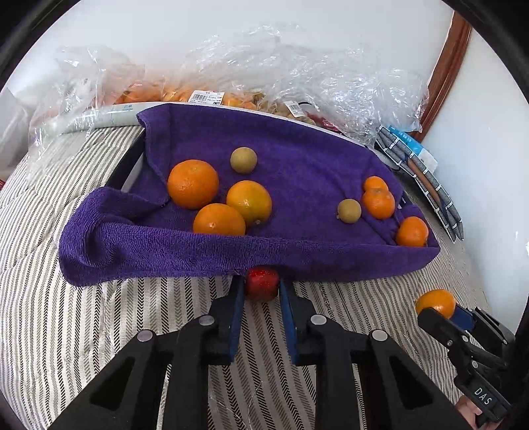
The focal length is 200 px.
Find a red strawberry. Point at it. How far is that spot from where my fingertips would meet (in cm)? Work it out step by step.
Where the fingertips would meet: pixel (260, 282), depth ≈ 13.1 cm
Red strawberry: pixel (262, 284), depth ≈ 11.3 cm
Ahead = object depth − fingertip depth = 11.3 − 13.1 = -1.8 cm
Right of the fingertips ≈ 0.1 cm
Down from the fingertips ≈ -0.4 cm
Straight-line distance = √(ahead² + right² + down²) = √((-1.8)² + 0.1² + (-0.4)²) = 1.8 cm
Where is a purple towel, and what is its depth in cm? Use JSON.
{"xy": [298, 154], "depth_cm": 25.3}
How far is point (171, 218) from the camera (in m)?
0.140
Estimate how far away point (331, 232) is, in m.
0.179
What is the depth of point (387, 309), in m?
0.145
